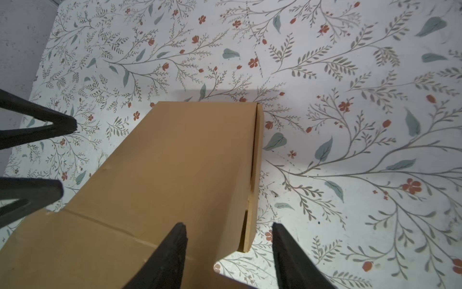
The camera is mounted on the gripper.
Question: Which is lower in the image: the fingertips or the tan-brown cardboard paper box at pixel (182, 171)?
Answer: the fingertips

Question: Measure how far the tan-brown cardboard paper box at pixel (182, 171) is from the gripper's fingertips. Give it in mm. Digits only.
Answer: 74

